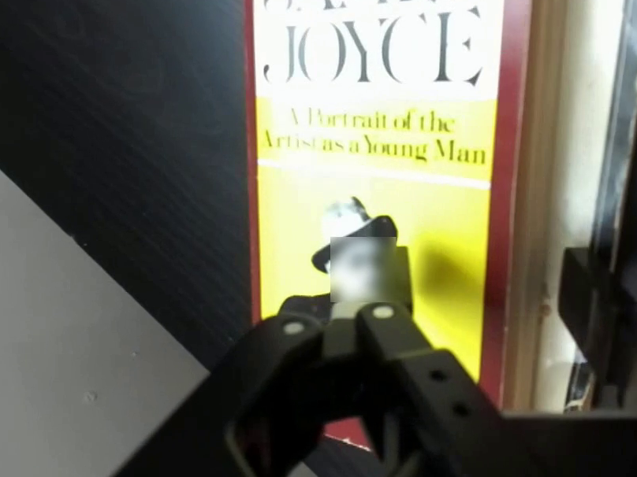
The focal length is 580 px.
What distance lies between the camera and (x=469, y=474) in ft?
0.24

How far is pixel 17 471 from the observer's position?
39.7 cm

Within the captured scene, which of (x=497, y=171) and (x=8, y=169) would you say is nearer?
(x=497, y=171)

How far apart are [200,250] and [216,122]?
59mm

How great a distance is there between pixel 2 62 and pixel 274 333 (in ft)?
0.91

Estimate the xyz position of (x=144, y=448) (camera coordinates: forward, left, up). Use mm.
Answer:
(91, 26, -31)

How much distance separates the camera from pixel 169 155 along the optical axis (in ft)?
0.88

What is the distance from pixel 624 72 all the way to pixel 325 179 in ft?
0.31

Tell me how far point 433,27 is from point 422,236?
0.203 feet

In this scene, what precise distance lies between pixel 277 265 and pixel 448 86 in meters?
0.09

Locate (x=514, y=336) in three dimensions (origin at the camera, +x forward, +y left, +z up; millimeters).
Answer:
(170, -59, -30)

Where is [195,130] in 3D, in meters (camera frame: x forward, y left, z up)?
(0.258, 0.053, 0.048)

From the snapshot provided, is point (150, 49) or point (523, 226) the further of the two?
point (150, 49)

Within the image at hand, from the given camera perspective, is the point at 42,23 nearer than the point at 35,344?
Yes

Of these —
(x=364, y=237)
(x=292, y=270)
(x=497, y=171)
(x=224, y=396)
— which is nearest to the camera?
(x=224, y=396)

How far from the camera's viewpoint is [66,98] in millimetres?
297

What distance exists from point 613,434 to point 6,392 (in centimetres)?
41.8

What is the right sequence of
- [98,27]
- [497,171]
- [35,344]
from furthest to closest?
[35,344], [98,27], [497,171]

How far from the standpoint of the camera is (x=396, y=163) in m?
0.18

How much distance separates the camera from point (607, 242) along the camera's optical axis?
0.16 m

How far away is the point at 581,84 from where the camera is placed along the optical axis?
0.522 feet

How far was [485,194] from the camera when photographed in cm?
16.2

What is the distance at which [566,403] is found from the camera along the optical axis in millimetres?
174
